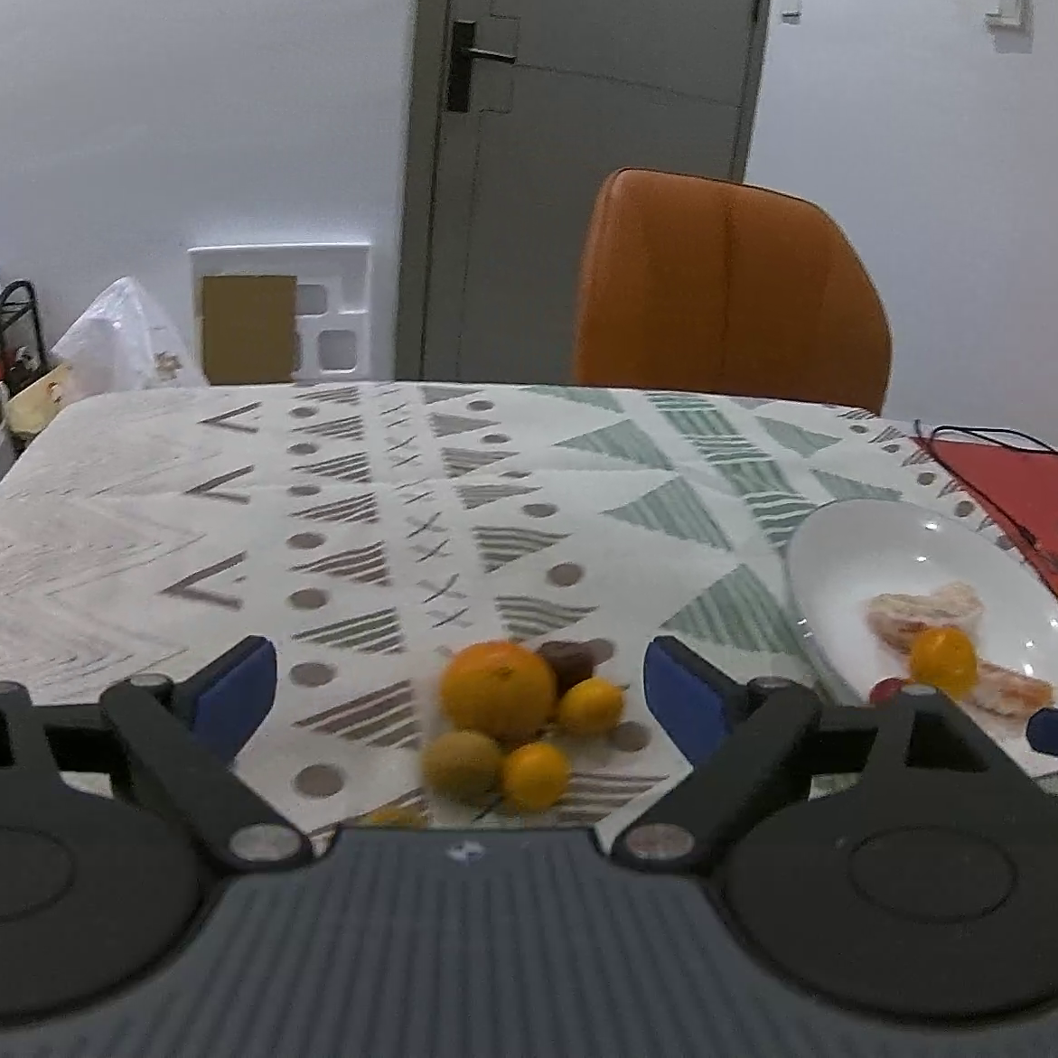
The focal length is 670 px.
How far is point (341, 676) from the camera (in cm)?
26.7
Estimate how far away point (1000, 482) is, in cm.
48.7
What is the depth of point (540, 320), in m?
1.749
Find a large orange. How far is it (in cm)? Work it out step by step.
Location: (498, 688)
Edge pixels: (443, 672), (554, 706)
Apparent size = sqrt((554 - 443)^2 + (706 - 672)^2) = 116 px
Real size ≈ 4.4 cm
Distance from the camera = focal length * real size / apparent size = 670 * 4.4 / 116 = 25.4 cm
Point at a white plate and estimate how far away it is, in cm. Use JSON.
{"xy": [855, 550], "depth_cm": 33.9}
